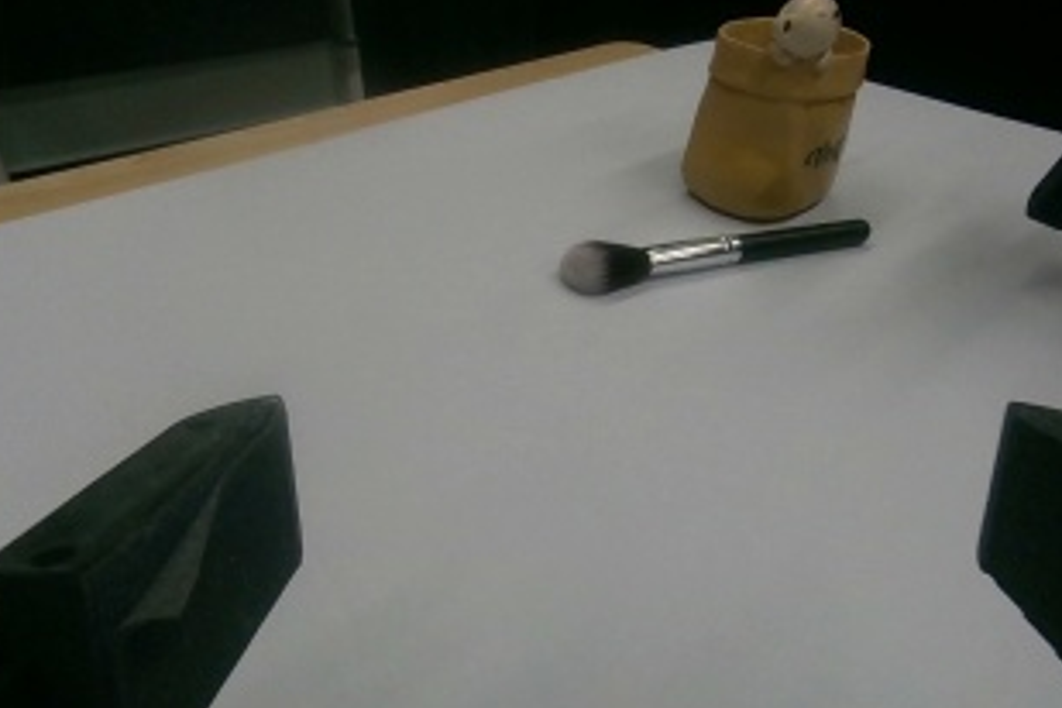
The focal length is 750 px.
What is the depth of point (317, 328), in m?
0.284
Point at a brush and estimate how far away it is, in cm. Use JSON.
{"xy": [606, 266], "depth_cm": 30.4}
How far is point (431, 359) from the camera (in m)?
0.272
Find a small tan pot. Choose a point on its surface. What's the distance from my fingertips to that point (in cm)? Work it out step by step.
Where the fingertips would meet: pixel (631, 442), depth ≈ 11.4 cm
Small tan pot: pixel (771, 122), depth ≈ 34.0 cm
Forward = object depth − fingertip depth = 34.0 − 11.4 = 22.6 cm
Right of the fingertips ≈ 8.3 cm
Down from the fingertips ≈ -13.1 cm
Distance = √(forward² + right² + down²) = √(22.6² + 8.3² + (-13.1)²) = 27.4 cm
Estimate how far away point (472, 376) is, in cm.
26.6
